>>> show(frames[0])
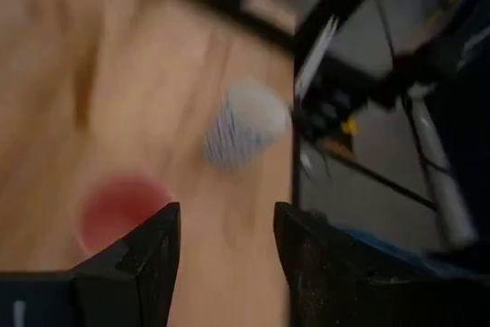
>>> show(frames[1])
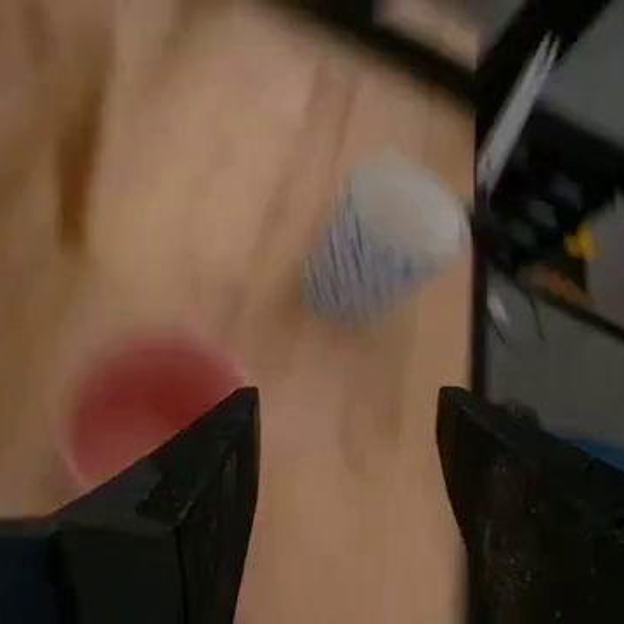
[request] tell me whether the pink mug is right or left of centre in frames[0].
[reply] left
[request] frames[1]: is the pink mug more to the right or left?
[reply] left
